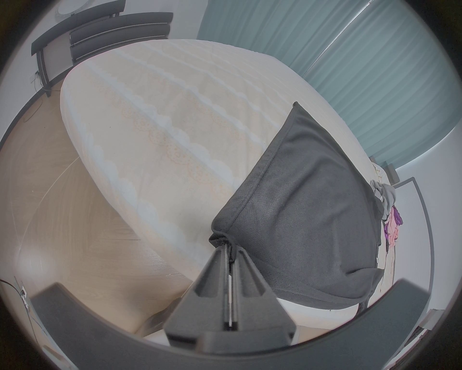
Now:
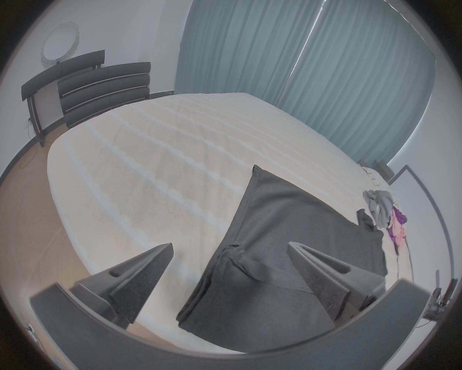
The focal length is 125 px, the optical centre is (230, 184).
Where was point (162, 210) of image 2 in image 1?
[206, 118]
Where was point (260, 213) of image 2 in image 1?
[296, 149]
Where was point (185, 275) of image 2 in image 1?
[229, 182]
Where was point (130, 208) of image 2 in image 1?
[170, 110]
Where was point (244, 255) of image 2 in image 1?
[285, 178]
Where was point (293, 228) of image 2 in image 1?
[321, 173]
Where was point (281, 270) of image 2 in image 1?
[313, 203]
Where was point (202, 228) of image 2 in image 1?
[247, 143]
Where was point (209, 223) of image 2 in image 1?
[253, 141]
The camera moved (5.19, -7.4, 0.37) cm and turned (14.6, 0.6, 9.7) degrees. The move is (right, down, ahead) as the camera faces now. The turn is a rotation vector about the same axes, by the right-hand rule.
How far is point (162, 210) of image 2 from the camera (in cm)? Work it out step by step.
Match in image 1: (206, 118)
Lens distortion: too large to triangulate
Depth by eye ≈ 15.8 cm
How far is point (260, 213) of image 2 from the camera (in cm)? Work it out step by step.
Match in image 1: (296, 149)
Lens distortion: too large to triangulate
Depth by eye ≈ 20.0 cm
